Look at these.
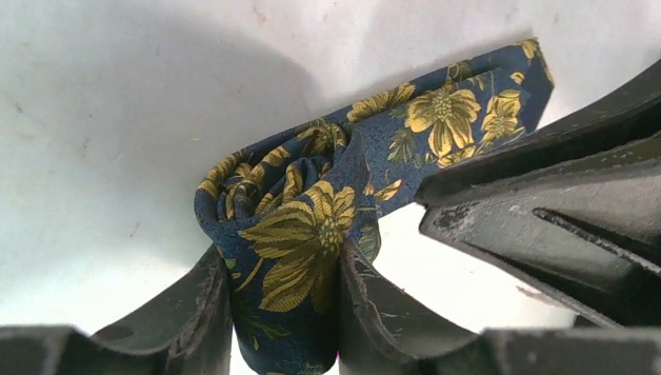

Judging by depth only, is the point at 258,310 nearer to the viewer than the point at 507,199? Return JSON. {"estimate": true}
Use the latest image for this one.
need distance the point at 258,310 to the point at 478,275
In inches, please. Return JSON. {"estimate_in": 9.9}
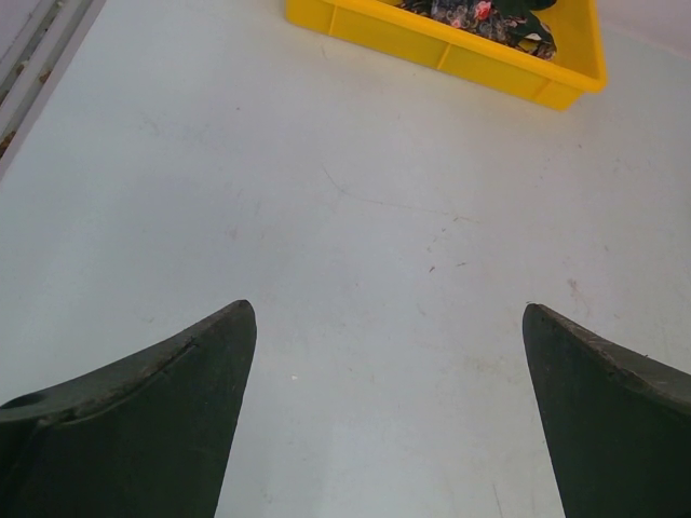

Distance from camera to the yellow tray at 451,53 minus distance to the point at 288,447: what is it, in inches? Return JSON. {"estimate_in": 6.1}
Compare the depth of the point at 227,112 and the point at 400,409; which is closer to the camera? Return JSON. {"estimate": "point at 400,409"}
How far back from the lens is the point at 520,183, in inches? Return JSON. {"estimate_in": 19.1}
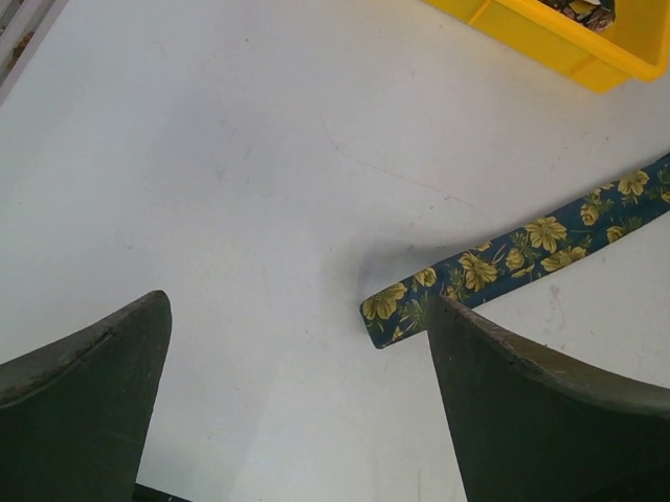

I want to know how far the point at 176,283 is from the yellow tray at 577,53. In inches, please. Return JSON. {"estimate_in": 17.3}
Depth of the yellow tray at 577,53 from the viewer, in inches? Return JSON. {"estimate_in": 18.1}
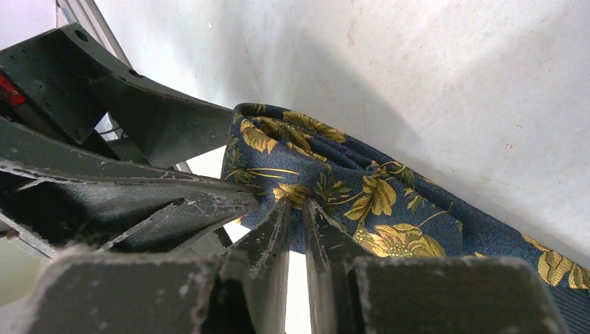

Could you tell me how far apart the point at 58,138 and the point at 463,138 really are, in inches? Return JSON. {"estimate_in": 7.8}
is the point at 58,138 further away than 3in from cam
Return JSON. {"estimate": true}
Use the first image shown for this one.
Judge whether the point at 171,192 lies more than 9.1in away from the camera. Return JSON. {"estimate": false}
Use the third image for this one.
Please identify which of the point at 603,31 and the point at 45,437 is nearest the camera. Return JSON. {"estimate": "point at 45,437"}
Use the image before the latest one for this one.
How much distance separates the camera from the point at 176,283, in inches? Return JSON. {"estimate_in": 13.3}
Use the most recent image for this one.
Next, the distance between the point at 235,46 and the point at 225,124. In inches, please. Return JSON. {"estimate_in": 2.3}
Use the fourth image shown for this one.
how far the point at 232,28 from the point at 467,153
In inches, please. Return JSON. {"estimate_in": 6.7}
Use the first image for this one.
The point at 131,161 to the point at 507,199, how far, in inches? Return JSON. {"estimate_in": 4.6}
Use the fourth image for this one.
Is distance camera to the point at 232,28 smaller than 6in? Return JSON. {"estimate": false}
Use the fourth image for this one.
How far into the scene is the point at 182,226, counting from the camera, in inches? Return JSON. {"estimate_in": 5.7}
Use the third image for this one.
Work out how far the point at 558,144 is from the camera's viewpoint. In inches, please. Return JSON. {"estimate_in": 18.9}
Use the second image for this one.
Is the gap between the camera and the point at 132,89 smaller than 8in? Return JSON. {"estimate": false}
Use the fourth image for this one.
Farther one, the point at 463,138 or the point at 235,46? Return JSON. {"estimate": "point at 235,46"}
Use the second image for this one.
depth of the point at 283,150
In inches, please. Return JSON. {"estimate_in": 17.2}
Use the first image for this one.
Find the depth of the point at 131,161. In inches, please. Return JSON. {"estimate_in": 5.4}
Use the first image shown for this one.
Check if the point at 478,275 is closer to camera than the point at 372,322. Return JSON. {"estimate": false}
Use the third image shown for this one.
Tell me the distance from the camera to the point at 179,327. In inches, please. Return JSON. {"estimate_in": 13.1}
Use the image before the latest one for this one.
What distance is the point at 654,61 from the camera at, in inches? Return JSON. {"estimate_in": 17.9}
